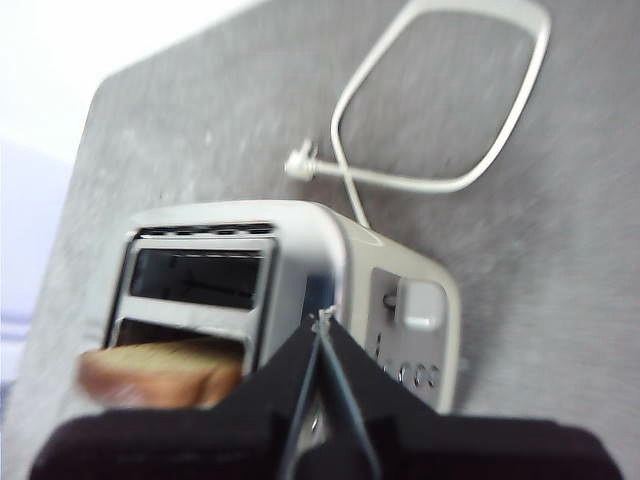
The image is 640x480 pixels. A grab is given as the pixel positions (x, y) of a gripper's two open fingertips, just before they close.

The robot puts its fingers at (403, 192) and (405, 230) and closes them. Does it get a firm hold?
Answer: No

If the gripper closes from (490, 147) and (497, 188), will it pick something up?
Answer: No

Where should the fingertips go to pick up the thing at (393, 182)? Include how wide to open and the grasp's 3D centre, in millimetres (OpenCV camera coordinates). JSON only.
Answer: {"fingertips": [[425, 204], [428, 172]], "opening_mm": 31, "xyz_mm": [92, -46, 417]}

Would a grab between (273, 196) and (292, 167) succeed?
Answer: No

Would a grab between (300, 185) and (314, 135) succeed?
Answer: Yes

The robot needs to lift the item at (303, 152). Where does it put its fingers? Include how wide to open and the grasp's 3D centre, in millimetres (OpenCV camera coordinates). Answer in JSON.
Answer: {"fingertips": [[302, 184], [321, 152]], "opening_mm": 42, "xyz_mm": [-18, -80, 512]}

